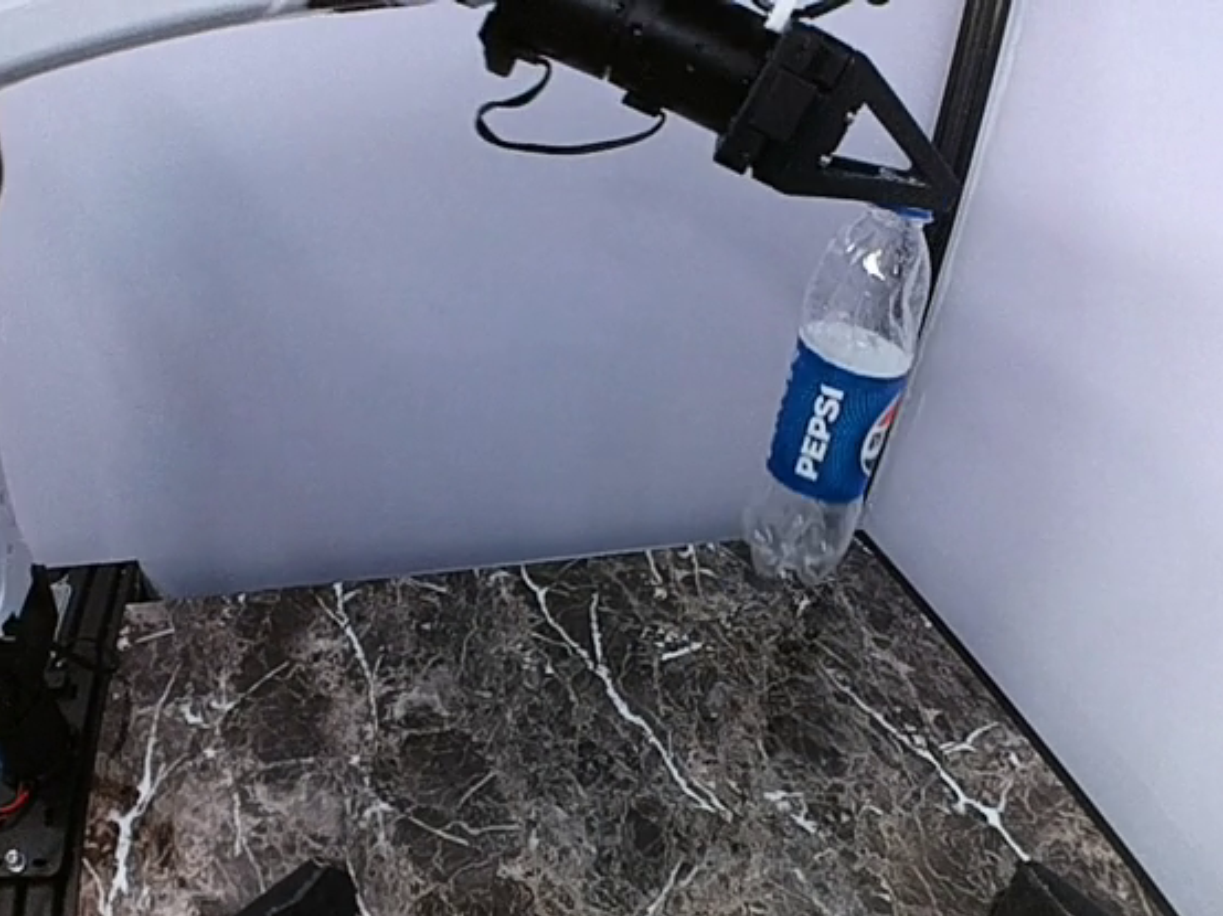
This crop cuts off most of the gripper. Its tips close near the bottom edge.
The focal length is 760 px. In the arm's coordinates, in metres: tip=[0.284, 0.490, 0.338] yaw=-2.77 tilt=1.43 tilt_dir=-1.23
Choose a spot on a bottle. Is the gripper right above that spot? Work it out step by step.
Bottle: pixel (864, 303)
Going straight down, the gripper lands: below the picture
Error right in the picture ≈ 0.093 m
Error up in the picture ≈ 0.307 m
Picture right, in the arm's axes = (cos(yaw), sin(yaw)) = (cos(-2.77), sin(-2.77)) = (-0.932, -0.363)
Picture up, in the arm's axes = (-sin(yaw), cos(yaw)) = (0.363, -0.932)
Move = error right × picture right + error up × picture up = 0.093 × (-0.932, -0.363) + 0.307 × (0.363, -0.932) = (0.025, -0.320) m
New position = tip + move = (0.284, 0.490) + (0.025, -0.320) = (0.309, 0.170) m
Length of the move = √(0.025² + (-0.320)²) = 0.321 m
Lined up (within 0.02 m)? 0.321 ≥ 0.02, so no
